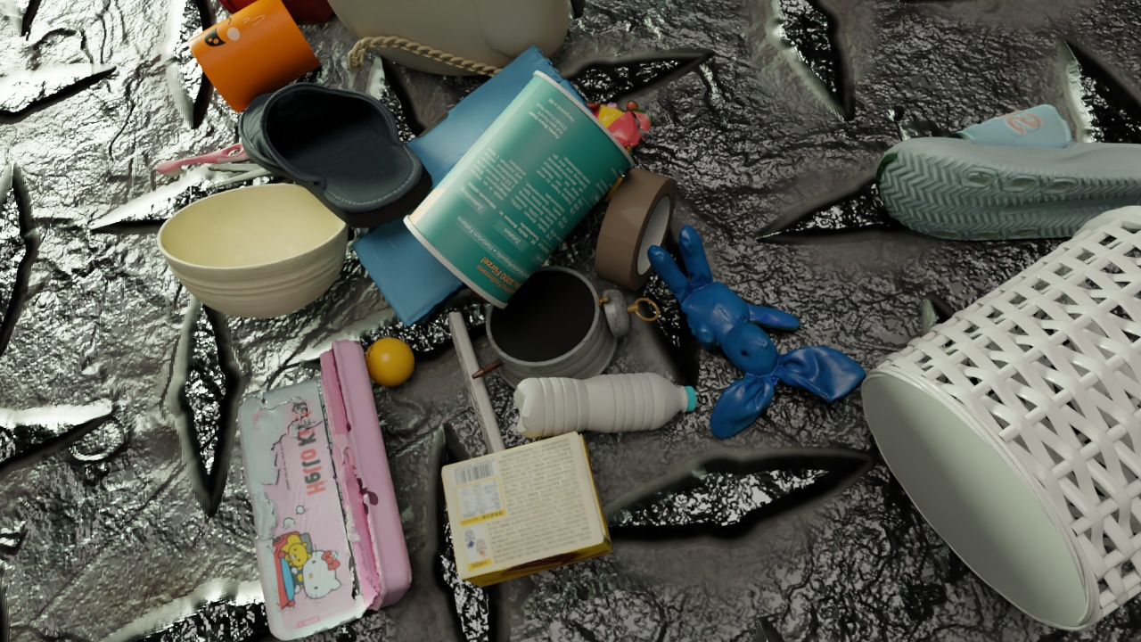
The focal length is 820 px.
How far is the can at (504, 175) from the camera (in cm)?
60.7
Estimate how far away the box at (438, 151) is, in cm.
69.7
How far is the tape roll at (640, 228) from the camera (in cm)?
65.1
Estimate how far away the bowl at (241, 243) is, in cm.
69.1
